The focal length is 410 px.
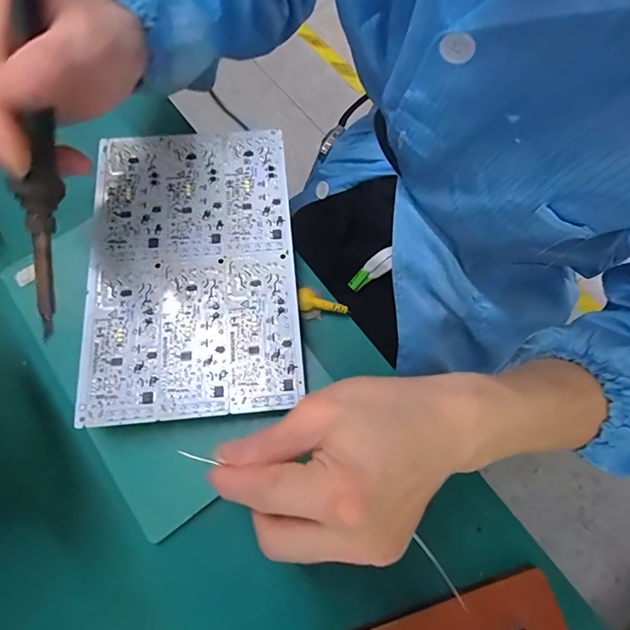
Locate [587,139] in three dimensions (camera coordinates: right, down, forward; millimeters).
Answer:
(150, -96, 226)

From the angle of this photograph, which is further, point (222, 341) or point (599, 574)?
point (599, 574)

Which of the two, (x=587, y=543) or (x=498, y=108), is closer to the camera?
(x=498, y=108)

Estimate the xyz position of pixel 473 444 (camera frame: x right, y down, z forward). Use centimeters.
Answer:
(7.6, 6.2, 19.7)

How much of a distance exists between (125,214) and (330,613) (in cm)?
29.7

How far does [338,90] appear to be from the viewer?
4.189 ft

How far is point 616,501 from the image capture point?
86.4cm

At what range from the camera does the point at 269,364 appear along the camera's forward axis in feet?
0.84

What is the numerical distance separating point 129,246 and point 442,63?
232 mm

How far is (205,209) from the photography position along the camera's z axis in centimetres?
29.1

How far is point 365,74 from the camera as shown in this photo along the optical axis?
40.2cm

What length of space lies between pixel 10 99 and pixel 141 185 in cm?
12.4

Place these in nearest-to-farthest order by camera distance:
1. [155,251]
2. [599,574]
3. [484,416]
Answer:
1. [484,416]
2. [155,251]
3. [599,574]

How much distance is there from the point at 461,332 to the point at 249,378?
0.25 m

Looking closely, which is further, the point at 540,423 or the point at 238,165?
the point at 238,165

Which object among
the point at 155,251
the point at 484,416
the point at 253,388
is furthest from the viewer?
the point at 155,251

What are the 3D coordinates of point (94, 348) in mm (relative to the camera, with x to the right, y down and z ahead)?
(-138, 21, 256)

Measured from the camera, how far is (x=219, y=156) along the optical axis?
305mm

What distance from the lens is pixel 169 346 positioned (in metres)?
0.26

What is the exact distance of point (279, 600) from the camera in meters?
0.28

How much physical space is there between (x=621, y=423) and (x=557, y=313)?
215 mm

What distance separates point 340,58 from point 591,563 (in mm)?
1403

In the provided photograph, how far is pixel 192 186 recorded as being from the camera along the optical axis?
296 millimetres
